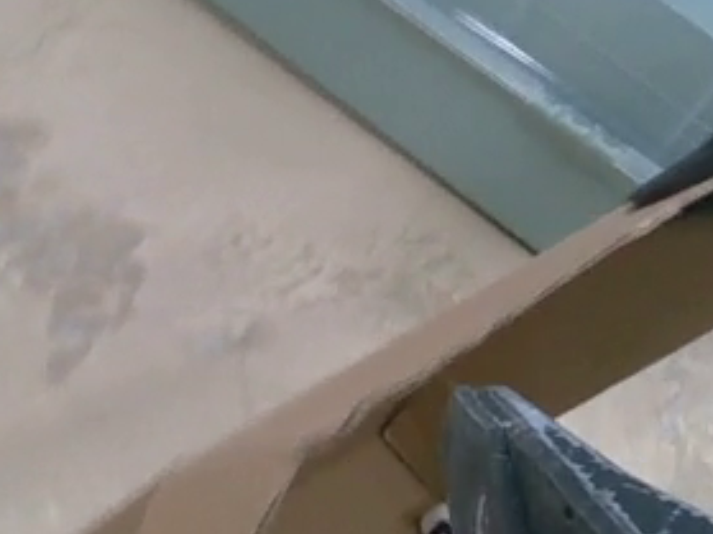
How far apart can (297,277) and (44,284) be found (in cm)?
14.5

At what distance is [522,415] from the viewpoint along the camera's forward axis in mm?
145

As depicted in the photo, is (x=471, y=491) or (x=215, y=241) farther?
(x=215, y=241)

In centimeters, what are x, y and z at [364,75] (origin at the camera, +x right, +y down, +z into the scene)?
(0.3, -12.2, 69.6)

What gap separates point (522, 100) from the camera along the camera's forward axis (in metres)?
0.631

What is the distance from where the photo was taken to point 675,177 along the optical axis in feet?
1.091

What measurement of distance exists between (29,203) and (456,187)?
0.908 feet

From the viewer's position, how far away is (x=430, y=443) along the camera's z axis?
55.7cm

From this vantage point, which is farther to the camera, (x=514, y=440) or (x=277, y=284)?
(x=277, y=284)

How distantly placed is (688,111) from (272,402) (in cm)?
27.2

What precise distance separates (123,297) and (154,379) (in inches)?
1.98

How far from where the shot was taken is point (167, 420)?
0.528 metres

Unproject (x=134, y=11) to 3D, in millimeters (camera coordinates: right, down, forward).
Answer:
(-148, -168, 708)

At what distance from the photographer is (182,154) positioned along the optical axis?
0.644 metres

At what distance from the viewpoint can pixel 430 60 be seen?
655mm

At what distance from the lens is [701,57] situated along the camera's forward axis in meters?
0.588

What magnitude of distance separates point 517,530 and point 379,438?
437mm

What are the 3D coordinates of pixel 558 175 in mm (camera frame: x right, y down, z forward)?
(117, -55, 659)

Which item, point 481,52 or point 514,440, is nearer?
point 514,440

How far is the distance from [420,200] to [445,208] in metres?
0.018

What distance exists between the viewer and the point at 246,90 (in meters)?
0.703
